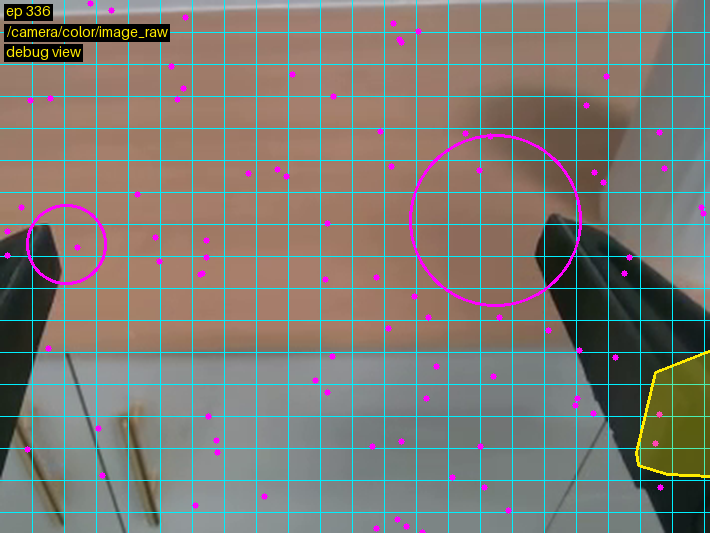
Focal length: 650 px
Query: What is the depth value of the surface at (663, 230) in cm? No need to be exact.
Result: 47
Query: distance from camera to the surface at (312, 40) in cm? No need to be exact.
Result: 78
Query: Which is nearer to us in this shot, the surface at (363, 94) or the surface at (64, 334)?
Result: surface at (64, 334)
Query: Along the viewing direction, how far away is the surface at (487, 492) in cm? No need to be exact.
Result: 60
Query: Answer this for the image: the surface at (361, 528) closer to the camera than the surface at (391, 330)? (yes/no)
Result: No
